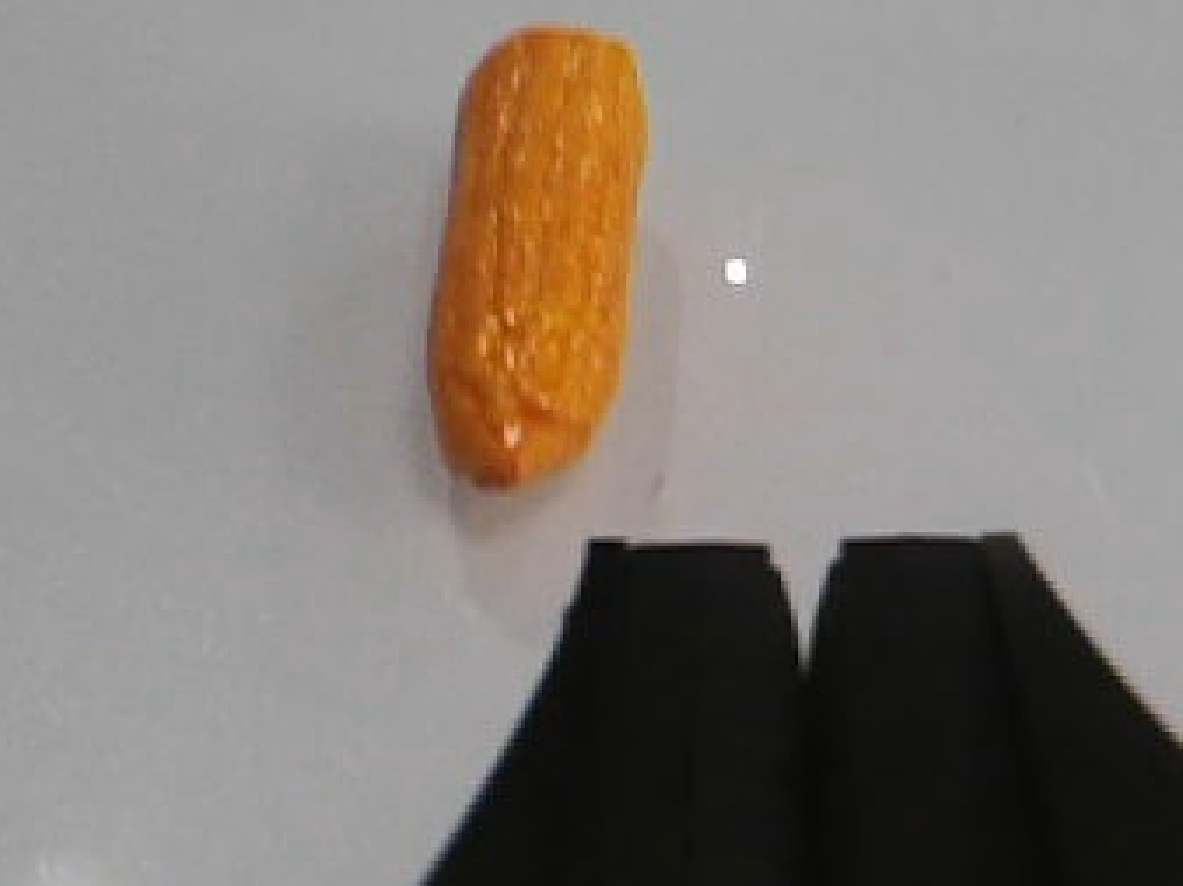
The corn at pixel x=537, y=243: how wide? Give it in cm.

About 4.0 cm.

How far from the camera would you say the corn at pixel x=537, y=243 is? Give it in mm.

About 349 mm.

